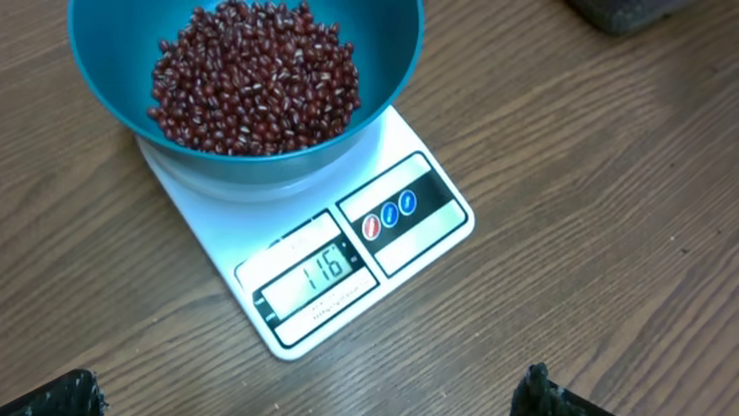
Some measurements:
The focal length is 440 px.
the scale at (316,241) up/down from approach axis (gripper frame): 1.6 inches down
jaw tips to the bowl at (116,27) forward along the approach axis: 7.2 inches
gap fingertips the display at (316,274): 6.3 inches
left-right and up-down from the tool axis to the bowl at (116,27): 4.0 inches left, 2.9 inches up
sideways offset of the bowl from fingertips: 4.0 inches left
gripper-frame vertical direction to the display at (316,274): down
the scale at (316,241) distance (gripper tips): 6.5 inches
